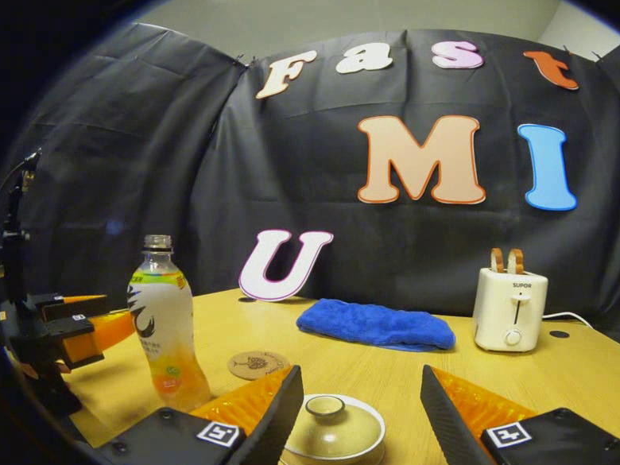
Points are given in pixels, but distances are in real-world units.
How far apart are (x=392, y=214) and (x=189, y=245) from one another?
105.0 centimetres

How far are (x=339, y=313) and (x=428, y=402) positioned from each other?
46.8 centimetres

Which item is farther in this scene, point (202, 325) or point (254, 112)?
point (254, 112)

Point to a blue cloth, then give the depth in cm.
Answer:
(374,324), 48.4 cm

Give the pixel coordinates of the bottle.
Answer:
(168, 332)

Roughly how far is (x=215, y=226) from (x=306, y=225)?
533mm

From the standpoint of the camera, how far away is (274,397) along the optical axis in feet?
0.320

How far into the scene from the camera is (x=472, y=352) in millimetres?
348

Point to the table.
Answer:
(589, 381)

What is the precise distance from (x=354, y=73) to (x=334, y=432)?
47.24 inches

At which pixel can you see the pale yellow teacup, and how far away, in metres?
(333,431), 0.126 metres

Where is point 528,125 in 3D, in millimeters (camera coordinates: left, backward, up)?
(-632, -501, 421)

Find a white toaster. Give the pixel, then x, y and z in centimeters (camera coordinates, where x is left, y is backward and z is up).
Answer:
(512, 309), at (-34.9, -31.8, -14.8)

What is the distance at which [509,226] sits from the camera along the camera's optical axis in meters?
0.544

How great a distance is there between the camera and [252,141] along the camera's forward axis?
1.101 m

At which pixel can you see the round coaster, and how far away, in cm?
(257, 364), 34.2 cm

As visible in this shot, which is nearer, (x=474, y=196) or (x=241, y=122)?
(x=474, y=196)

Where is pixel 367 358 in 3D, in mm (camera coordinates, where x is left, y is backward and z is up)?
(-91, -378, -246)

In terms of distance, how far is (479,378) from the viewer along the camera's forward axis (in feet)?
0.829

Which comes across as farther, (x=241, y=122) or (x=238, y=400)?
(x=241, y=122)

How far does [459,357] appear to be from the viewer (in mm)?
340

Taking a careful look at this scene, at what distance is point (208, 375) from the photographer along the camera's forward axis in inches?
11.67

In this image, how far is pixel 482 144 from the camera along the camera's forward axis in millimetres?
596
